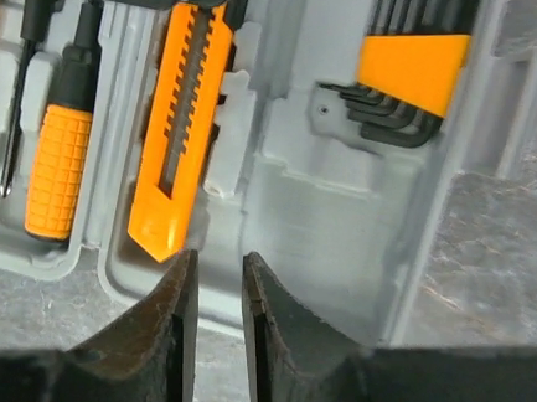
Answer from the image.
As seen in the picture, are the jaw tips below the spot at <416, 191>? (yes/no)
Yes.

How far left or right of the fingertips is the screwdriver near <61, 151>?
From here, 6.2 centimeters left.

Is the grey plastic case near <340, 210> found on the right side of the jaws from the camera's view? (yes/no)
Yes

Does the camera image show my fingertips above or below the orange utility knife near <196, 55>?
The fingertips appear below the orange utility knife near <196, 55> in the camera image.

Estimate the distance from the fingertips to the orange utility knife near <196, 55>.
About 8.1 centimeters.

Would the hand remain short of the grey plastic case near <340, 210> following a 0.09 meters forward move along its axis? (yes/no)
No

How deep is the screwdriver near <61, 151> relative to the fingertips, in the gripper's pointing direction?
It's 5.8 centimeters.

